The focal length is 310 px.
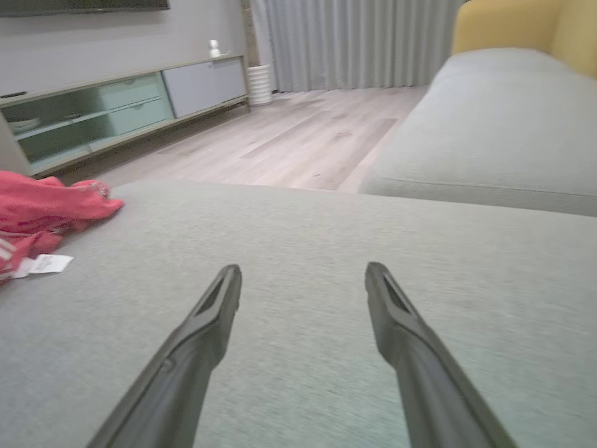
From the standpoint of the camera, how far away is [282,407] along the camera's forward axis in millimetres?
155

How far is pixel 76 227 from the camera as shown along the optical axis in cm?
37.5

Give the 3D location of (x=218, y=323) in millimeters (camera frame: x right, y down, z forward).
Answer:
(-21, 27, 80)

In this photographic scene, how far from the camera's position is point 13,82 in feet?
5.560

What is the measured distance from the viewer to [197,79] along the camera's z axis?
94.94 inches

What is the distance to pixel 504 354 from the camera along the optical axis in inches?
6.40

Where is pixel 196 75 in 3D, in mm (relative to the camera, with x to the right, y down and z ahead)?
(-774, -1118, 2396)

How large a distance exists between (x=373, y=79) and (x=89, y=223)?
141.22 inches

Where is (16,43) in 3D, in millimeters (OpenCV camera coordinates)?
(-1555, -997, 1682)

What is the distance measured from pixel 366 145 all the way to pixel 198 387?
1.803 metres

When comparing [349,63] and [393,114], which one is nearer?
[393,114]

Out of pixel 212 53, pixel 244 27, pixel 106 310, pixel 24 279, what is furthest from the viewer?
pixel 244 27

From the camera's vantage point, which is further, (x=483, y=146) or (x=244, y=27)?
(x=244, y=27)

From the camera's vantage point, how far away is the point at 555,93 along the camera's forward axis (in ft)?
2.549

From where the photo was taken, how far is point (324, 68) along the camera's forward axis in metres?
3.620

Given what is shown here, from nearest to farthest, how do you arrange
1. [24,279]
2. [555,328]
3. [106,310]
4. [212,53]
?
[555,328] < [106,310] < [24,279] < [212,53]

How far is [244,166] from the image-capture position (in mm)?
1705

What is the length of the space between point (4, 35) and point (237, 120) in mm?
1554

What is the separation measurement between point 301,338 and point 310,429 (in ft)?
0.178

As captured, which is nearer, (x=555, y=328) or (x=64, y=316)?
(x=555, y=328)

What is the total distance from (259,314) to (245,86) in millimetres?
3082

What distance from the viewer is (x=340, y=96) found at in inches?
127.50

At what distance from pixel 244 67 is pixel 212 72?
1.476 feet
